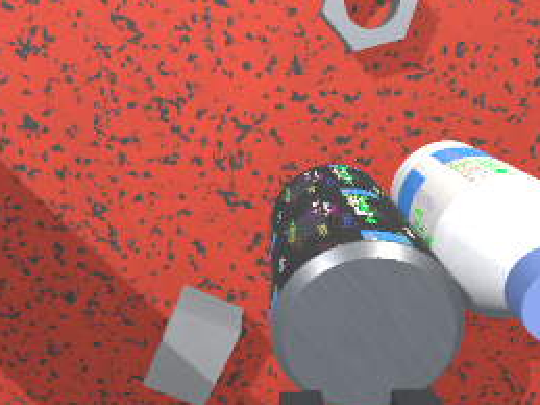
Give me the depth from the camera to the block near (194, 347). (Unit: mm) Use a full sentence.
The depth of the block near (194, 347) is 274 mm.
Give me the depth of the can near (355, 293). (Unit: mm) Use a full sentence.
The depth of the can near (355, 293) is 164 mm.
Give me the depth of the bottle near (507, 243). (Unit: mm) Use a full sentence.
The depth of the bottle near (507, 243) is 174 mm.
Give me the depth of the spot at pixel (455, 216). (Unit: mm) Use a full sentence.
The depth of the spot at pixel (455, 216) is 194 mm.
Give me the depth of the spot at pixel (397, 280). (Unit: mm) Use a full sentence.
The depth of the spot at pixel (397, 280) is 163 mm.
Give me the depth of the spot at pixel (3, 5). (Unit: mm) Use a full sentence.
The depth of the spot at pixel (3, 5) is 256 mm.
